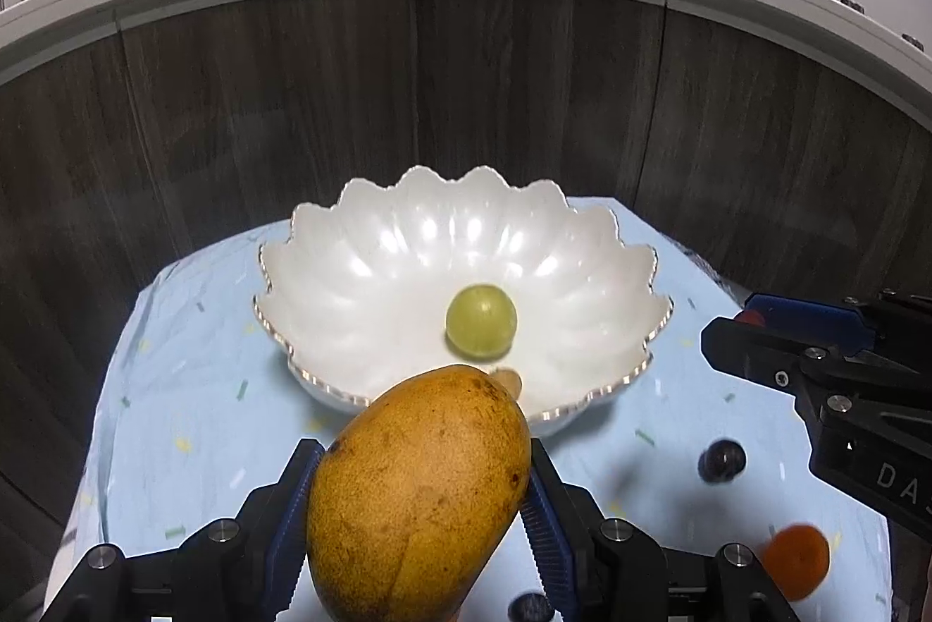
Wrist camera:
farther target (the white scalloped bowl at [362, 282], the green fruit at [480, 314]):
the white scalloped bowl
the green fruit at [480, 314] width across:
5 centimetres
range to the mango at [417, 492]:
9 centimetres
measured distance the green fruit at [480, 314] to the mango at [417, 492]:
20 centimetres
